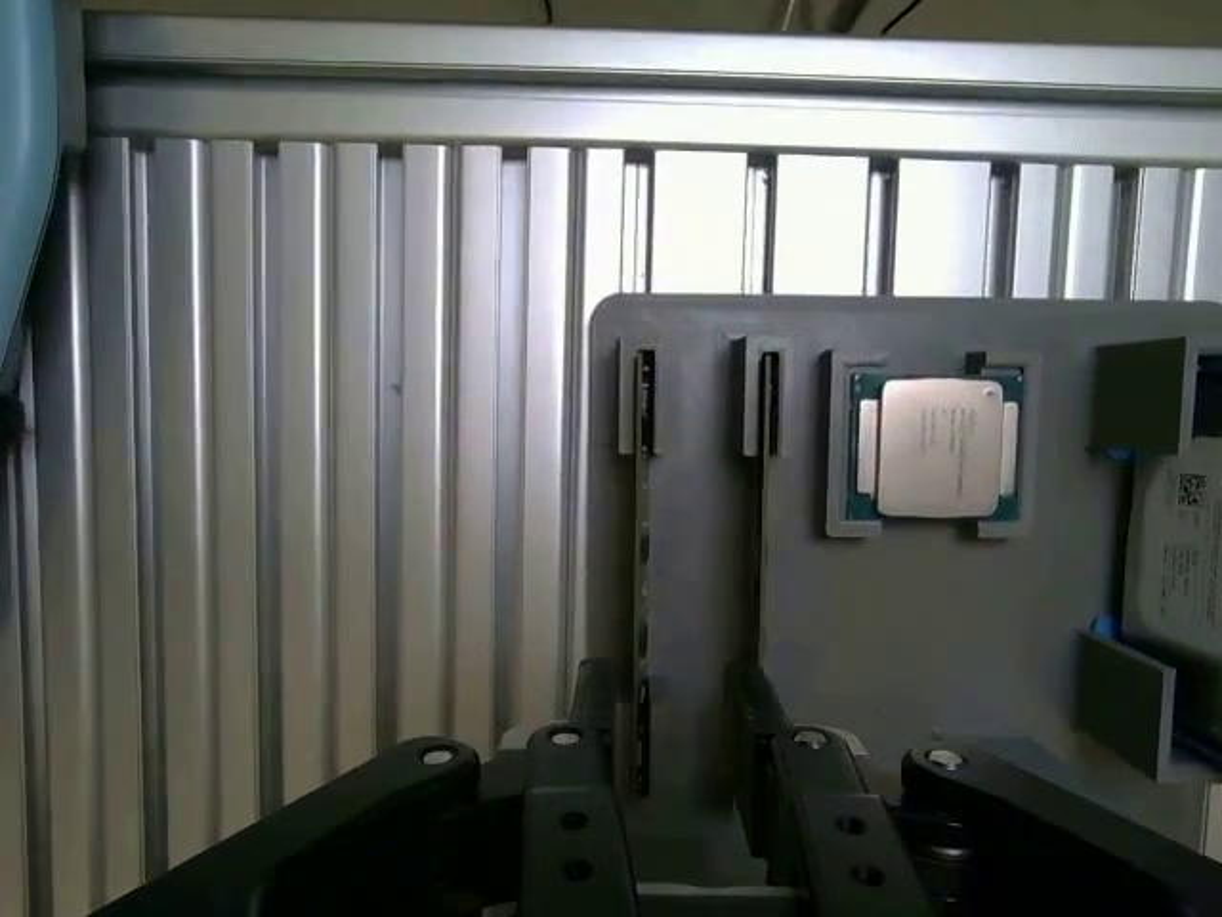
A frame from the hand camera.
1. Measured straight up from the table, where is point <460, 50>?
It's 0.0 centimetres up.
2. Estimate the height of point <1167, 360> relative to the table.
It's 4.0 centimetres up.
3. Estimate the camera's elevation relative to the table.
The camera is at 24.7 centimetres.
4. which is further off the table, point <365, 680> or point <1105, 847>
Point <1105, 847> is higher.
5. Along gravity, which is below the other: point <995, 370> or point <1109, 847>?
It's point <995, 370>.
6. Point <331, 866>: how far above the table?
It's 16.7 centimetres up.
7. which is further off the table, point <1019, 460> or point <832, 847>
Point <832, 847> is higher.
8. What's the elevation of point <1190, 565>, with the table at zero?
It's 4.0 centimetres up.
